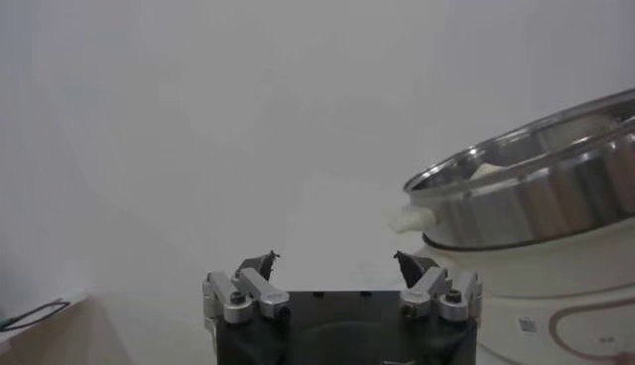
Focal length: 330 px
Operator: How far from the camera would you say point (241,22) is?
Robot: 27.1 inches
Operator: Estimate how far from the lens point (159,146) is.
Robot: 27.9 inches
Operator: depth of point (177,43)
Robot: 27.2 inches
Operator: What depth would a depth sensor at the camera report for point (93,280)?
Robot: 29.0 inches
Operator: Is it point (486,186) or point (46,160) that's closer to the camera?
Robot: point (486,186)
